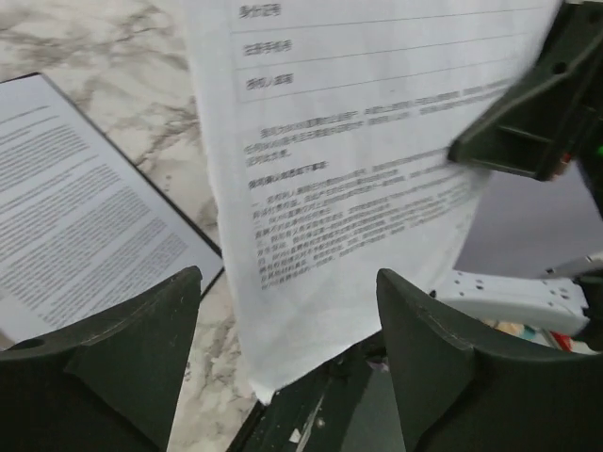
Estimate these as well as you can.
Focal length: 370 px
From the fingertips, how far forward (along the gripper axis) is the printed page near (x=335, y=103)?
Answer:
~60 millimetres
How much do the fingers need to go left or right to get in line with the printed page near (x=335, y=103)?
Answer:
right: 20 millimetres
